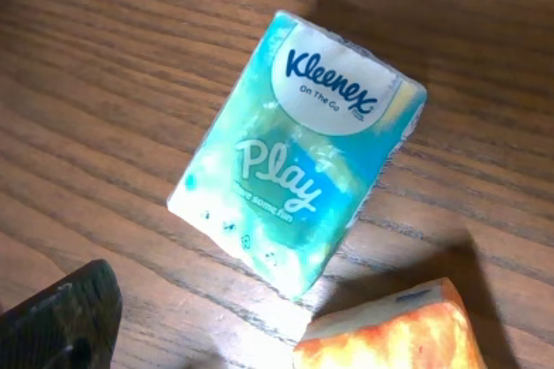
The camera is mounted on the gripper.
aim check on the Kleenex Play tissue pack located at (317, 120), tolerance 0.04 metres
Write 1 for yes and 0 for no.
1

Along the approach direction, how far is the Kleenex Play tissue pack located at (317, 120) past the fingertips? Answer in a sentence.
In the gripper's forward direction, the gap from the tips to the Kleenex Play tissue pack located at (317, 120) measures 4.7 centimetres.

